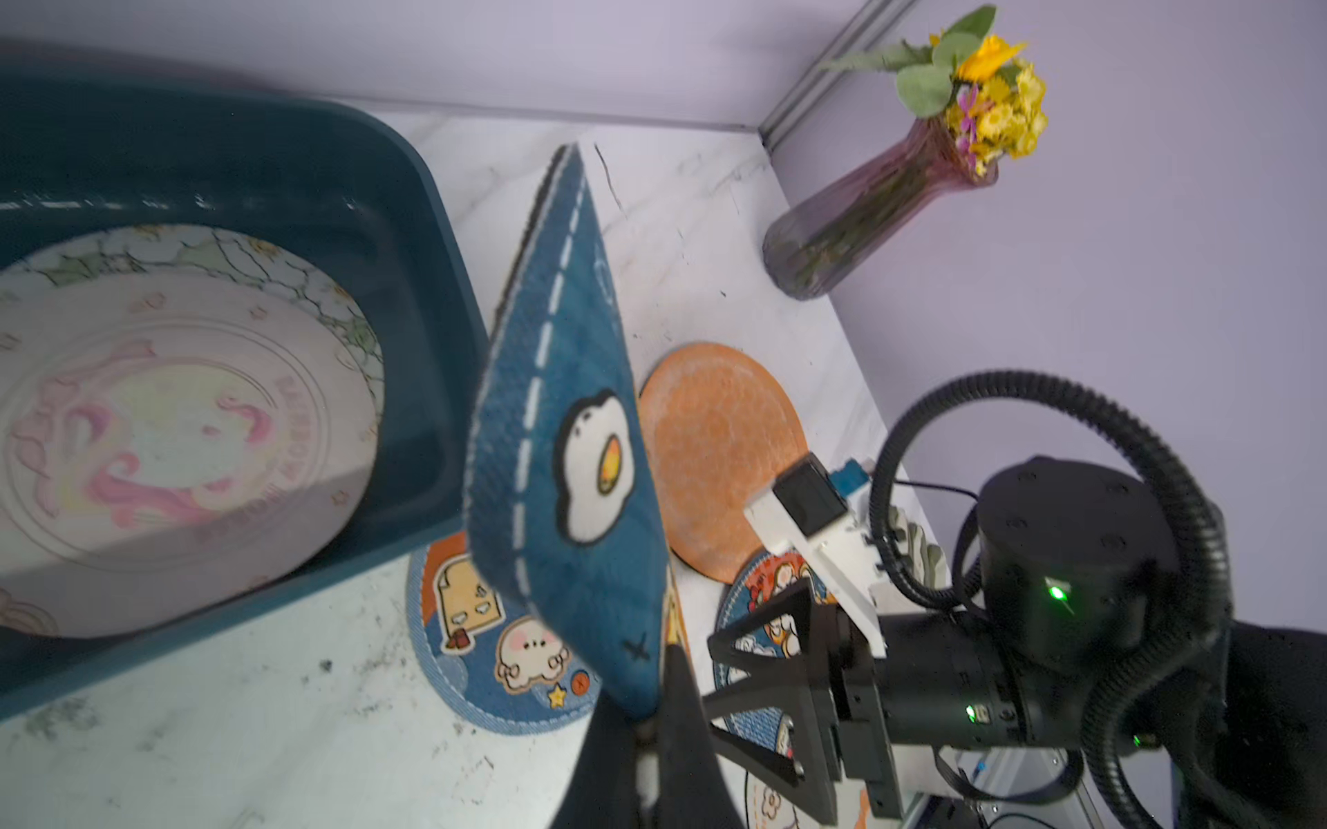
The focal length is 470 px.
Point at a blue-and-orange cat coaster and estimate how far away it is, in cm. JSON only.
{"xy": [500, 666], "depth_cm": 29.9}
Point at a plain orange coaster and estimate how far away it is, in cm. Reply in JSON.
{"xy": [721, 424], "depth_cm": 44.7}
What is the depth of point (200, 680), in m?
0.230
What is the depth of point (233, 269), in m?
0.275
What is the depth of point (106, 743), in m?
0.210
